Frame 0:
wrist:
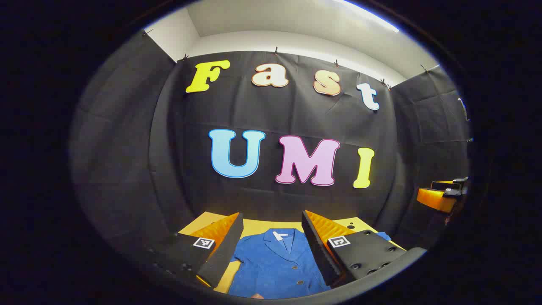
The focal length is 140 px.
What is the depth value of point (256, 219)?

79.9 cm

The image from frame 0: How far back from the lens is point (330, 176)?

74.1 cm

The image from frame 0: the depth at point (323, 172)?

74.1 cm

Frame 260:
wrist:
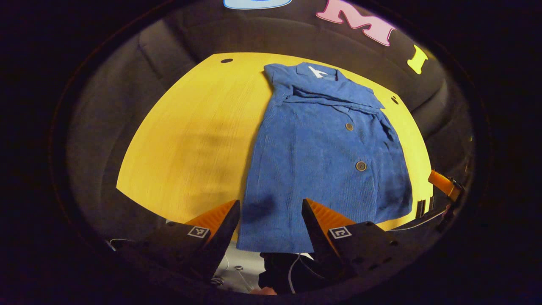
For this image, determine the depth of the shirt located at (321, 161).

22.9 cm

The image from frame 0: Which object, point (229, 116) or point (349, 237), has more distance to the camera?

point (229, 116)

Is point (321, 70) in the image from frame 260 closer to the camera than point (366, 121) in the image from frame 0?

yes

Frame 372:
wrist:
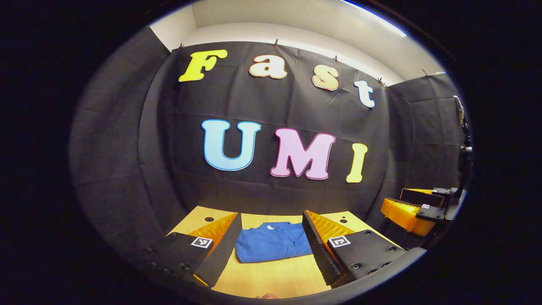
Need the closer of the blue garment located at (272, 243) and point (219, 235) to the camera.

point (219, 235)

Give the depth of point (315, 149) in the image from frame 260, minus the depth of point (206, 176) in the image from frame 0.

-54.1 cm

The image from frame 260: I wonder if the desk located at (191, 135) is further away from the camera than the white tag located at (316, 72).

no

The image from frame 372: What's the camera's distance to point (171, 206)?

73.9 cm

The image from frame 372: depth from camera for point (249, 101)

69.7 cm

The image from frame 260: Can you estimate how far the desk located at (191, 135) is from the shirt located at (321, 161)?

28.0 cm

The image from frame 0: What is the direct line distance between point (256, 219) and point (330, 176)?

56.4 cm

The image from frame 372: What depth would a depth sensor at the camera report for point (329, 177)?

77.9 cm

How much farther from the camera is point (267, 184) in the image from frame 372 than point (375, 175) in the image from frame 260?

56.6 cm

